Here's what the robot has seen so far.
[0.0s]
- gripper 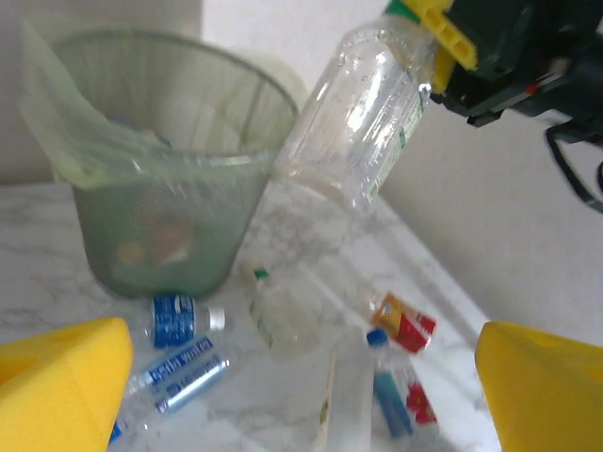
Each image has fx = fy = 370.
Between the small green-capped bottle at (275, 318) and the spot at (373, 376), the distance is 169 mm.
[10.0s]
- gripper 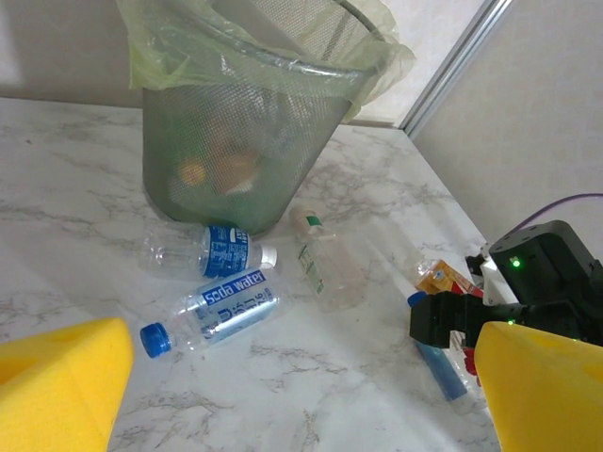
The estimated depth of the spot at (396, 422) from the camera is 439 mm.
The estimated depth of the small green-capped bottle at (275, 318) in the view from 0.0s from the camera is 562 mm.
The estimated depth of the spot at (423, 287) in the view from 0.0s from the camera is 725 mm.
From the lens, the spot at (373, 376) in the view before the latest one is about 547 mm away.
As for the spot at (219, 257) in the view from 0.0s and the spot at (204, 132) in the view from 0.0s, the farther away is the spot at (204, 132) in the view from 0.0s.
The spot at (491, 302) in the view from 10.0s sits 431 mm from the camera.
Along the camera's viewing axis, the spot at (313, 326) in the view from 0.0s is 575 mm out.
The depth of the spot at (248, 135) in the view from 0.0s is 527 mm.
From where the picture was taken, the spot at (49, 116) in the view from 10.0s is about 531 mm away.
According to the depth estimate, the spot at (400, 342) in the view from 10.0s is 516 mm from the camera.
